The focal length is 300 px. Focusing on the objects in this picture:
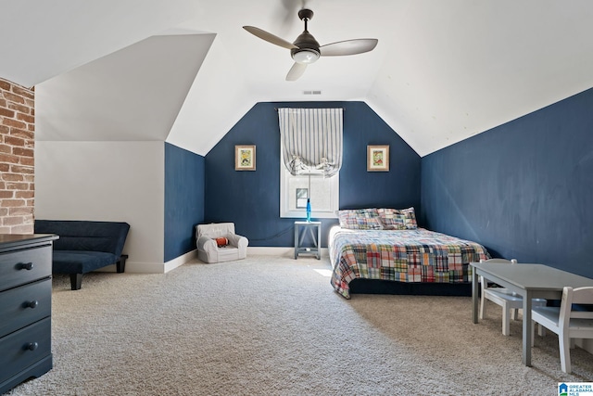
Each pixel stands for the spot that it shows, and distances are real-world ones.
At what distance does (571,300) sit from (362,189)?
12.4ft

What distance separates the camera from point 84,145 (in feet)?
13.8

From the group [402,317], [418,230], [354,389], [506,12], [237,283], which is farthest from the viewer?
[418,230]

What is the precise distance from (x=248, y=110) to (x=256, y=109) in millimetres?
137

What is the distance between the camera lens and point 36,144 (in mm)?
4207

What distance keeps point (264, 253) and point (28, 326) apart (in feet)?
12.8

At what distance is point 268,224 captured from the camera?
5520 millimetres

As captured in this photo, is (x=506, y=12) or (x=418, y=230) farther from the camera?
(x=418, y=230)

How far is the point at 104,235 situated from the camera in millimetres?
3980

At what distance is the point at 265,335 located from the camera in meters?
2.30

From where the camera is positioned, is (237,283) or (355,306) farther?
(237,283)

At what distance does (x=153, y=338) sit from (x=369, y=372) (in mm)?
1570

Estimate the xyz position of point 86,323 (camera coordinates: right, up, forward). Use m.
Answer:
(-1.76, -1.05, 2.52)

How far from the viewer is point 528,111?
9.01ft

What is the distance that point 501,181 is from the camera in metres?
3.16

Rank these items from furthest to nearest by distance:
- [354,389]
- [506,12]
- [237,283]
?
[237,283]
[506,12]
[354,389]

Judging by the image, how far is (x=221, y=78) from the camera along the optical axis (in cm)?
398

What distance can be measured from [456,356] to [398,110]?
11.8 ft

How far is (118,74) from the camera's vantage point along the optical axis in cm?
337

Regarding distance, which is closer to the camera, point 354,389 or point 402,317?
point 354,389

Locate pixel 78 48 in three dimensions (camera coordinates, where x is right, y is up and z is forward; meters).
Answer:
(-1.61, 1.10, 2.22)

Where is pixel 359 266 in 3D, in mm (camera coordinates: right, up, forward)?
(683, -738, 3240)

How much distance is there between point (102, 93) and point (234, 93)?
5.74 ft
